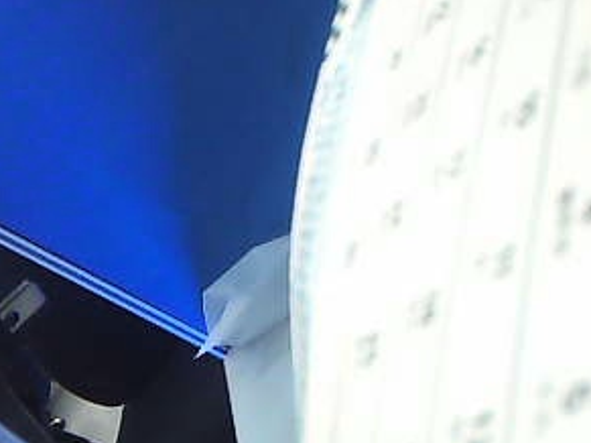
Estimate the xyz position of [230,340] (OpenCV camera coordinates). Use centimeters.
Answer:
(-4.0, 7.3, 57.9)

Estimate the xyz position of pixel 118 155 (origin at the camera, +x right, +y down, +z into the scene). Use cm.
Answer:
(-10.8, -4.1, 58.5)

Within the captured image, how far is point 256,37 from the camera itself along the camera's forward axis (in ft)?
1.869

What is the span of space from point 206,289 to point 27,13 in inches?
7.47

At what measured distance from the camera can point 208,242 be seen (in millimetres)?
611

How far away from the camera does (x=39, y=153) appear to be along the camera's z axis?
57.9 cm

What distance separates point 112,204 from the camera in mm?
595

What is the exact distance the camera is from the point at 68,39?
0.557 meters

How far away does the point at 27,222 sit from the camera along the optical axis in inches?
23.32

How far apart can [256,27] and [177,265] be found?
0.532ft

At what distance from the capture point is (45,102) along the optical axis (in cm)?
56.9

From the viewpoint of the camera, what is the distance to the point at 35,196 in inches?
23.13

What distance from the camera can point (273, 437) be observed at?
48.6 cm

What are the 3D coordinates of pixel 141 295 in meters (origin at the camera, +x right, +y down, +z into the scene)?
(-0.100, 0.048, 0.617)

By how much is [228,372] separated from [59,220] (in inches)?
5.57
